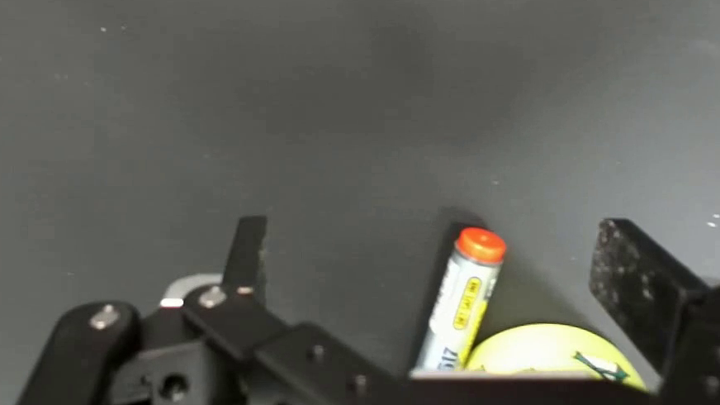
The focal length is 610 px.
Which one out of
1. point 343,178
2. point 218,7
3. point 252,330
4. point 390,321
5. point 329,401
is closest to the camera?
point 329,401

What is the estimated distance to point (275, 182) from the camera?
241 millimetres

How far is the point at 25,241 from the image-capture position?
0.839ft

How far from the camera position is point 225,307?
4.41 inches

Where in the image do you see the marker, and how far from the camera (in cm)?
(461, 307), 24.2 cm

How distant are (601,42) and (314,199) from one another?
0.396 feet

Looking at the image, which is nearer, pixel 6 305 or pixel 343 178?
pixel 343 178

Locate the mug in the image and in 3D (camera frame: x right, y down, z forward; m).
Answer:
[550,348], at (0.075, 0.058, 0.250)

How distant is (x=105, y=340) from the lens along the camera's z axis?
99mm

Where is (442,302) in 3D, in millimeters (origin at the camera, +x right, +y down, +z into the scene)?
(32, 40, 246)

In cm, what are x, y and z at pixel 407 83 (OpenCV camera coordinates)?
(1.7, -4.4, 22.4)

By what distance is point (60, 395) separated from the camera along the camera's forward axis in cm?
8.8

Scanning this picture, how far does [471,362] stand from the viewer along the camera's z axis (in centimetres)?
26.6

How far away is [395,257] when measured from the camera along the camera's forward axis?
0.835 ft

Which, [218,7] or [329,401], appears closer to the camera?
[329,401]

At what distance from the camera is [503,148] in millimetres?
234

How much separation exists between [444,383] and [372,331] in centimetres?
17.6

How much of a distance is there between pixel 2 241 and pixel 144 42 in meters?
0.114

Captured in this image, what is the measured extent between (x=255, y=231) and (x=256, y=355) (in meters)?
0.055
